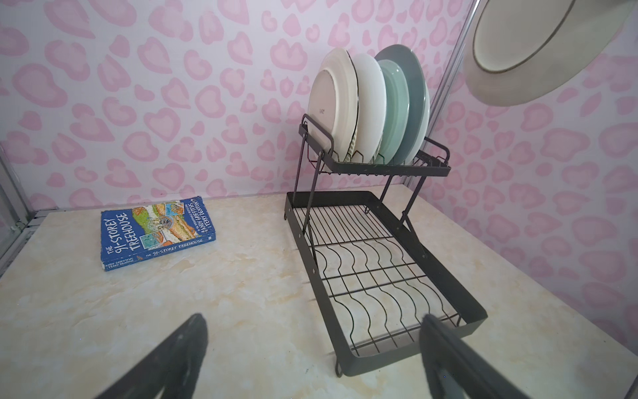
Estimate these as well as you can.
Checking: how far is the blue book @ (155, 231) from my camera right now?
47 centimeters
Where along the depth axis is the spot at pixel (56, 270), counting from the camera?
39 centimeters
Of the spot at pixel (379, 74) and the spot at pixel (237, 303), which one is farther from the camera?
The spot at pixel (237, 303)
Would you say the spot at pixel (325, 126) sits under 52 centimeters away from the camera?
Yes
Straight-line distance, the blue book @ (155, 231) to the spot at pixel (237, 303)?
24 centimeters
I need to know if the spot at pixel (319, 246) is closer than 100 centimeters to the camera.
Yes
Can you tell how far the spot at pixel (432, 170) is from the camera?
43 centimeters
Is the spot at pixel (70, 45) at less than 30 centimeters from the camera?
No
